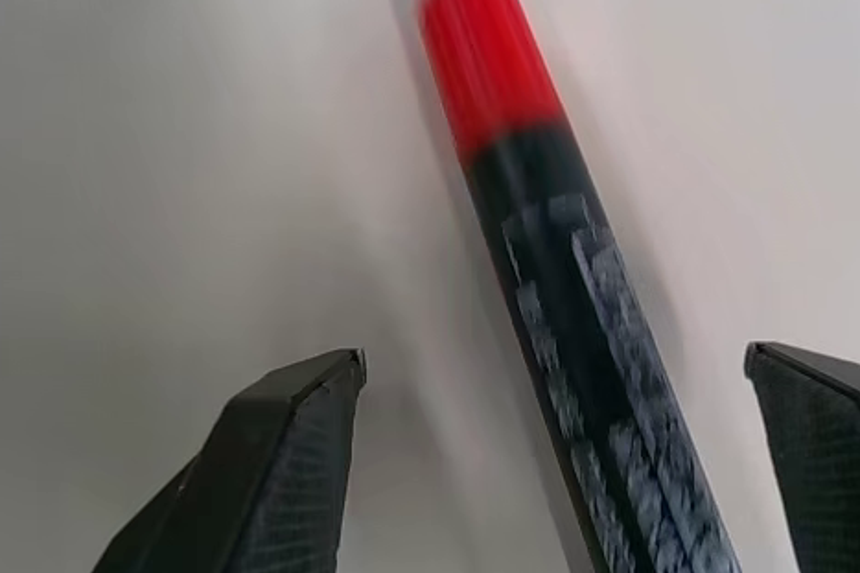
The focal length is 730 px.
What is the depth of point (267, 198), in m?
0.108
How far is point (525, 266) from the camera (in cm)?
10.1
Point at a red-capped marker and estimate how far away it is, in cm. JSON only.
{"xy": [582, 330], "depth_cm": 9.7}
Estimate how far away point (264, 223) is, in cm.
10.6
